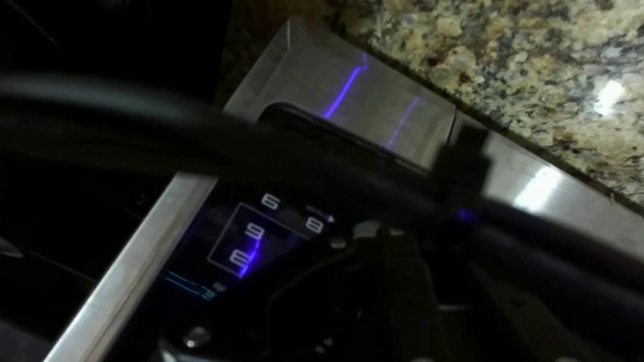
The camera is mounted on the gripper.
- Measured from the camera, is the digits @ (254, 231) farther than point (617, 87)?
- no
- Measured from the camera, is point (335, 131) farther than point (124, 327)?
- yes
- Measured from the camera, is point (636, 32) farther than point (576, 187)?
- no
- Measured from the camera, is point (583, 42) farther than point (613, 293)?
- yes
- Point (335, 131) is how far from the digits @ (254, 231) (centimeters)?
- Around 5.5 centimeters, point to point.
